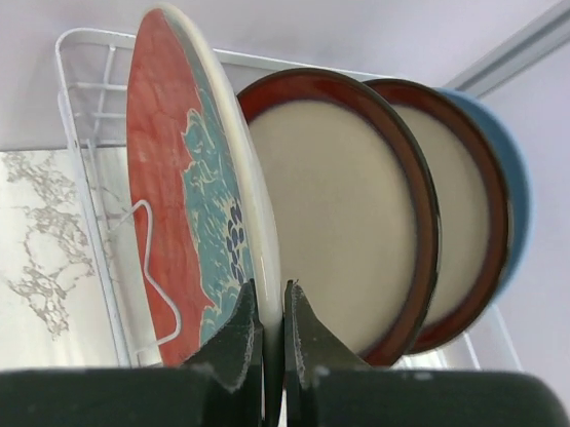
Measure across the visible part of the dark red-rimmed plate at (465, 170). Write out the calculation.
Real span ≈ 15.3 cm
Edges: (428, 87), (469, 325)
Span in pixels = sqrt((469 - 428)^2 + (325 - 87)^2) = 242 px
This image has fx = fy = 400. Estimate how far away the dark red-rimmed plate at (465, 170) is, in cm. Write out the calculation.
Distance from the camera = focal length * real span / span in pixels = 400 * 15.3 / 242 = 25.3 cm
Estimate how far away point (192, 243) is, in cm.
21.3
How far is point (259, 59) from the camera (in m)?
0.29
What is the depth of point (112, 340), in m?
0.28
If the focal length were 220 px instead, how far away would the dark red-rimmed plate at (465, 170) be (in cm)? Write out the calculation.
Distance from the camera = focal length * real span / span in pixels = 220 * 15.3 / 242 = 13.9 cm
